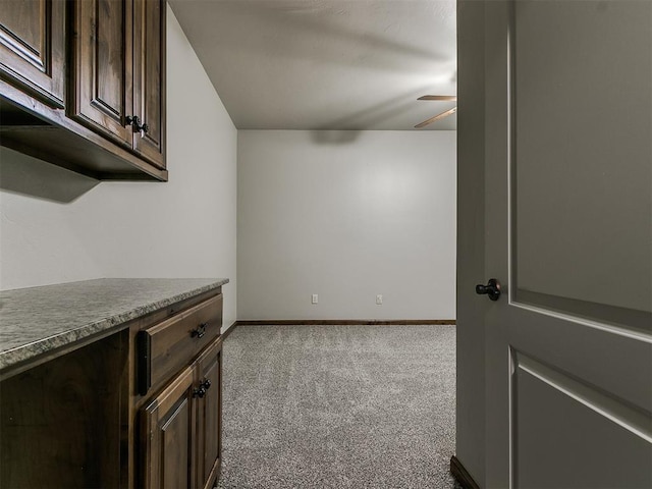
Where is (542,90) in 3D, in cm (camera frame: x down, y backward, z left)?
(-37, -88, -51)

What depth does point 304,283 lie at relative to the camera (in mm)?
4984

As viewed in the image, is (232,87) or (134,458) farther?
(232,87)

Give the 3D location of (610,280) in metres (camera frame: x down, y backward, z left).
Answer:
(0.07, -0.69, -0.53)

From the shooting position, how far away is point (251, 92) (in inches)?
148

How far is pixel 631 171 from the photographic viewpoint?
64 cm

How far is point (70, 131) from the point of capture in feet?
3.16

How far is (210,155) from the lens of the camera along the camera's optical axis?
3586 mm

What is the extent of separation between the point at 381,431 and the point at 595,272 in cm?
163

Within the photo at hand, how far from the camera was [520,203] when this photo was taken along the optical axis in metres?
0.97

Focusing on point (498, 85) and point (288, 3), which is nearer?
point (498, 85)

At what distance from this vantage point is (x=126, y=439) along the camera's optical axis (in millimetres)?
775

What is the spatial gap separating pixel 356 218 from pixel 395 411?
121 inches

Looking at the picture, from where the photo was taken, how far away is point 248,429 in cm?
202

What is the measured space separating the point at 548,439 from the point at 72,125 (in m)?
1.40

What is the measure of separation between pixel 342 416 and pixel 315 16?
261 centimetres

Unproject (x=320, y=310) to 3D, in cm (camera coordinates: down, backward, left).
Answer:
(89, -500, 8)

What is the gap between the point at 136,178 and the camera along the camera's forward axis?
1.58m

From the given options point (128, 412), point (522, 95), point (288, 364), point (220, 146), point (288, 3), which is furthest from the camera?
point (220, 146)

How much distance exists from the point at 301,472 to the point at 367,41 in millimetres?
2883

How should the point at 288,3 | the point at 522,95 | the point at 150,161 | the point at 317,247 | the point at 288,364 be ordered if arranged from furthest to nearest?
the point at 317,247 > the point at 288,364 > the point at 288,3 > the point at 150,161 > the point at 522,95

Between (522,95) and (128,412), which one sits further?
(522,95)

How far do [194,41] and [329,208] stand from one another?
2.65 metres
